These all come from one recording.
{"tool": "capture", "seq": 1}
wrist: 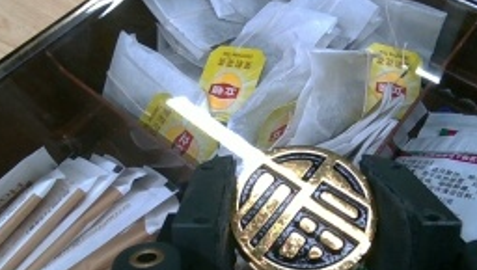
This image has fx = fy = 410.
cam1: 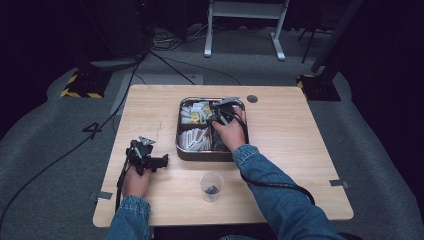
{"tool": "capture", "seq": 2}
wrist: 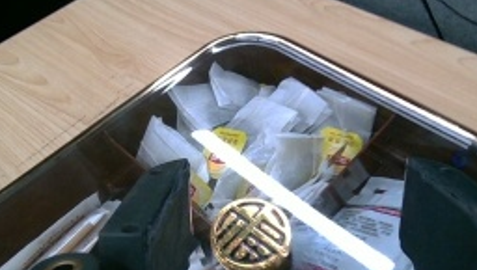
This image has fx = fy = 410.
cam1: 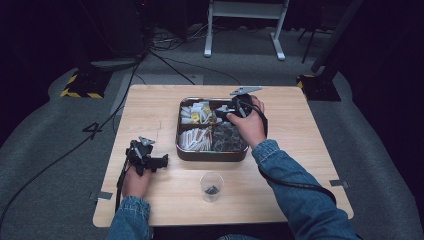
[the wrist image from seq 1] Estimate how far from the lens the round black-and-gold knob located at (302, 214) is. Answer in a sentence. I'd say 8.7 cm.
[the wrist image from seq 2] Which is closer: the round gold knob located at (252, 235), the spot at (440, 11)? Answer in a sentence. That would be the round gold knob located at (252, 235).
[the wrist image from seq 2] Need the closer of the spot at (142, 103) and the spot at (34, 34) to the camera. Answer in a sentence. Pretty sure it's the spot at (142, 103).
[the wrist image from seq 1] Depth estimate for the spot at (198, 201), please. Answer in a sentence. That's 8.0 cm.
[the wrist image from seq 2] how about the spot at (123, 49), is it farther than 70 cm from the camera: nope
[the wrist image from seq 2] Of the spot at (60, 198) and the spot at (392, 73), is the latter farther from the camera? yep
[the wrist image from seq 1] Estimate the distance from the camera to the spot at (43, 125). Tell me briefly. Roughly 17.2 cm from the viewpoint.
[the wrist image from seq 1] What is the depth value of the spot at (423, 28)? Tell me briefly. 17.1 cm, roughly.
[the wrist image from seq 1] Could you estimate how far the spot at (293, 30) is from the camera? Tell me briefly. Depth: 16.3 cm.
